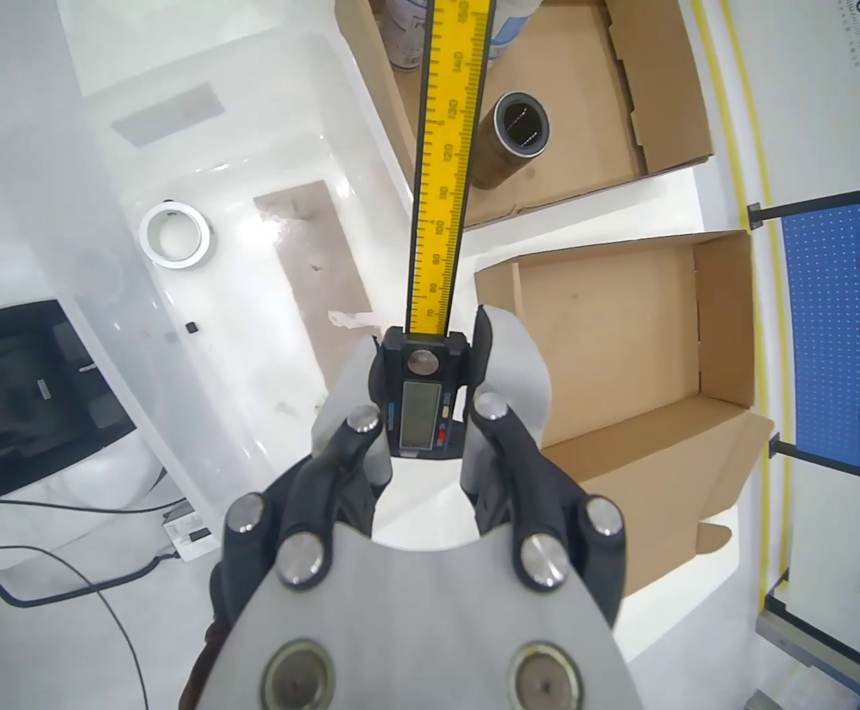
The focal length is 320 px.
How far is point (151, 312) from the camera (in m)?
0.237
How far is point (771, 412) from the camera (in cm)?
180.5
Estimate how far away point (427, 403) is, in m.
0.121
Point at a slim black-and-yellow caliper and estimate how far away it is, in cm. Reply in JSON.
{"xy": [425, 361], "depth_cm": 11.3}
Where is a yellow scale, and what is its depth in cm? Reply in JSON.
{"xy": [458, 25], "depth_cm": 7.2}
